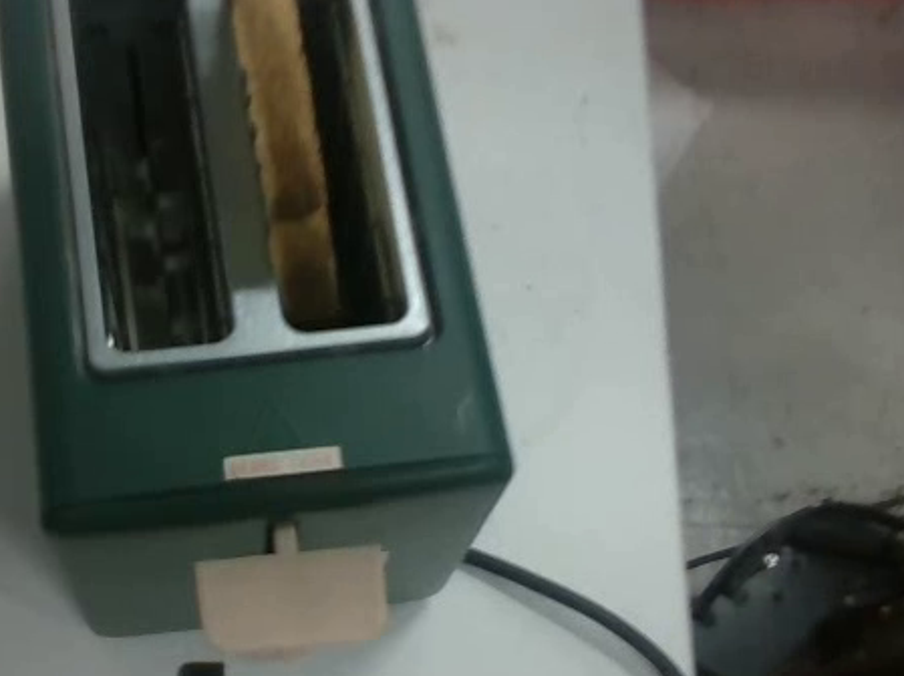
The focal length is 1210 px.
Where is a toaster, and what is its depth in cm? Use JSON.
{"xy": [264, 451], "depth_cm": 31.8}
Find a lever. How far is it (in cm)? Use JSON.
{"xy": [290, 604], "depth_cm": 32.0}
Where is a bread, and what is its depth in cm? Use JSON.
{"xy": [290, 159], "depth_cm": 30.6}
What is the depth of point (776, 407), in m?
1.16
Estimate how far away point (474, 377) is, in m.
0.33
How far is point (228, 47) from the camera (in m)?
0.37
